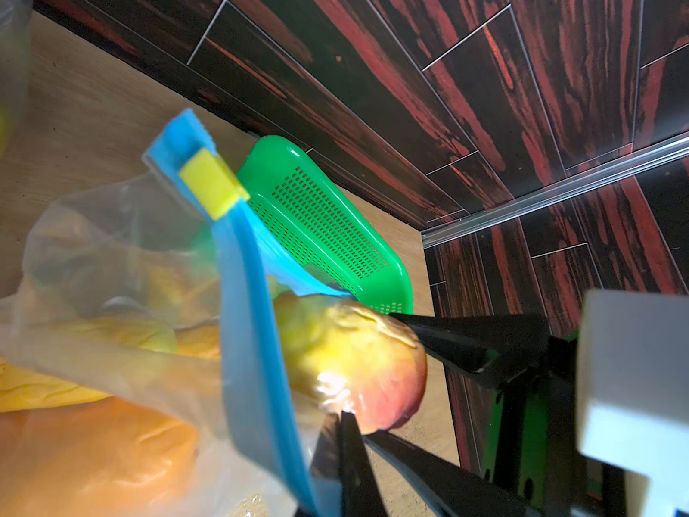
Query: i need the depth for the spot at pixel (240, 107)
(in cm) No need to be exact.
Result: The spot at pixel (240, 107) sits about 43 centimeters away.
Query: Please tell me the depth of the spot at pixel (75, 159) as seen from the camera. (in cm) No need to be exact.
Result: The camera is 29 centimeters from the spot at pixel (75, 159).
Query: What distance is the spot at pixel (302, 193) from the camera at? (in cm) No need to be exact.
Result: Its depth is about 44 centimeters.
Query: Find the depth of the spot at pixel (374, 123). (in cm) No need to be exact.
Result: About 49 centimeters.
Query: The spot at pixel (281, 114) vs the spot at pixel (33, 128): how much deeper into the scene is the first? (in cm) No need to be exact.
Result: 18 centimeters.
Query: Next, the distance between the spot at pixel (33, 128) and the spot at pixel (374, 123). (in cm) No need to be exact.
Result: The distance is about 42 centimeters.
Query: I want to know how far the spot at pixel (459, 184) is from the camera. (in cm) No need to be exact.
Result: 68 centimeters from the camera.
